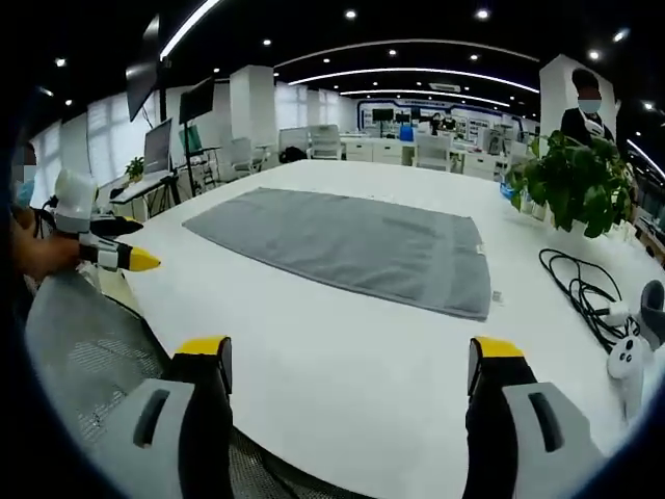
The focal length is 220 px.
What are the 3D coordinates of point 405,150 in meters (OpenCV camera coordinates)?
(0.786, -1.200, 2.577)

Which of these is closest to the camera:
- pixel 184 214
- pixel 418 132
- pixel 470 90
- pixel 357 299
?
pixel 357 299

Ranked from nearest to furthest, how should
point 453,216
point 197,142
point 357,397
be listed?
1. point 357,397
2. point 453,216
3. point 197,142

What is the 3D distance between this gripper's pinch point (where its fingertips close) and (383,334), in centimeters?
11.0

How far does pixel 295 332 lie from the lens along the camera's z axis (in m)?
0.227

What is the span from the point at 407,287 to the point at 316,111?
7.033 metres

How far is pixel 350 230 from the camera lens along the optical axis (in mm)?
438

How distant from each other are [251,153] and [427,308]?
364.1 cm

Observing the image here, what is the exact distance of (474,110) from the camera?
16.346ft

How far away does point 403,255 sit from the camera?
0.357 m

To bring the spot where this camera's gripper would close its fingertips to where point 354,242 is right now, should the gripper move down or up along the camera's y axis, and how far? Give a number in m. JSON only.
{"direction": "up", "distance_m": 0.057}

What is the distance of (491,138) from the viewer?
2.519 metres

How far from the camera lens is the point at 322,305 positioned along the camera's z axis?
0.265m

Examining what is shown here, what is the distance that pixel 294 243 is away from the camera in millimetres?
395

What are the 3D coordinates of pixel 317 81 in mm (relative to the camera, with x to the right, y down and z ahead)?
(-834, -4974, 5388)

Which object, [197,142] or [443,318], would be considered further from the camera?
[197,142]

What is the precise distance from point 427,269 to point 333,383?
21.9cm

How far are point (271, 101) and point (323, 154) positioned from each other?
2556 mm

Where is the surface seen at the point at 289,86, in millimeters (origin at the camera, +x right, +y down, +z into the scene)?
(-1590, -4512, 5016)

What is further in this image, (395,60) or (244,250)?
(395,60)

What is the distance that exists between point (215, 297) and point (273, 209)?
32.6 cm

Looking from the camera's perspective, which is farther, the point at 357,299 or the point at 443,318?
the point at 357,299

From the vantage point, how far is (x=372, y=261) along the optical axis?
13.50 inches

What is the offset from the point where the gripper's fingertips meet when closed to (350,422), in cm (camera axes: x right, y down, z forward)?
(-0.6, 9.5, 1.1)

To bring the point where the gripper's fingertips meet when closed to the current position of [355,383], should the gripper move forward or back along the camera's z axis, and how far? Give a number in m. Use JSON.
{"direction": "forward", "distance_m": 0.046}

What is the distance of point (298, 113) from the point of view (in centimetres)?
562.0

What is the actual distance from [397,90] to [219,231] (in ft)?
23.552
